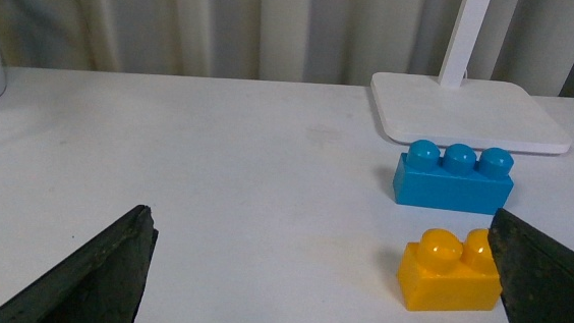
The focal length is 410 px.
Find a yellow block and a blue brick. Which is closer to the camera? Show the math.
Yellow block: pixel (446, 274), depth ~ 27.3 cm
Blue brick: pixel (457, 182), depth ~ 36.6 cm
Comparison: 27.3 < 36.6
Closer: yellow block
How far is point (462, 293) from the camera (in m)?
0.282
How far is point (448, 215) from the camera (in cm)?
37.9
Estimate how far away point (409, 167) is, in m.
0.372
